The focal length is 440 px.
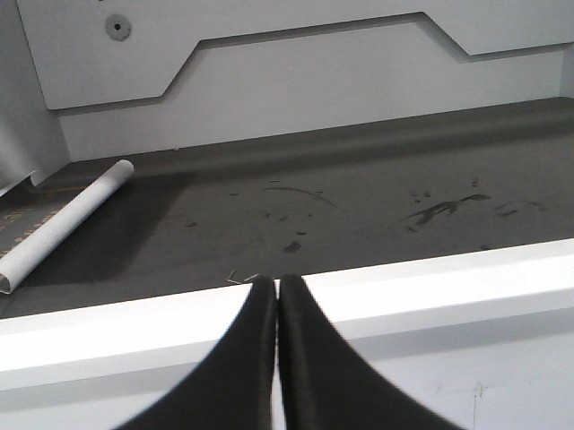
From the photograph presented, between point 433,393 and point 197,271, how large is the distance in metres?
0.253

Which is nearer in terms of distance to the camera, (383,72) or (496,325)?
(496,325)

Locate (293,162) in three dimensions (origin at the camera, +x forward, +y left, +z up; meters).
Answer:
(0.838, -0.033, 0.061)

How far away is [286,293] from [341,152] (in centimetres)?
77.0

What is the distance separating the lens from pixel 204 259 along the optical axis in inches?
19.60

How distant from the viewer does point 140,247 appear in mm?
550

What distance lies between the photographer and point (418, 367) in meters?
0.378

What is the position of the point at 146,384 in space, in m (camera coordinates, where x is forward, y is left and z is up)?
(0.363, 0.105, -0.155)

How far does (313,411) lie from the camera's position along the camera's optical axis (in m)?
0.065

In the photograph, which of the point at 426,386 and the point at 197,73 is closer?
the point at 426,386

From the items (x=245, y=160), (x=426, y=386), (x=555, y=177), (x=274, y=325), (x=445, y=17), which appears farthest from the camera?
(x=445, y=17)

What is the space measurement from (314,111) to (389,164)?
0.386 metres

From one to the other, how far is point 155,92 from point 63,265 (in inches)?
23.53

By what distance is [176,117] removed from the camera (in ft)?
3.512

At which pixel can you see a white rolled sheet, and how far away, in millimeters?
[67,225], 591 millimeters

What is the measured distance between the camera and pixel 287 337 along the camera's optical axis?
92 mm

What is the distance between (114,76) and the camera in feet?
3.309

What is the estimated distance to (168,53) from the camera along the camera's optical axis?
100.1 centimetres
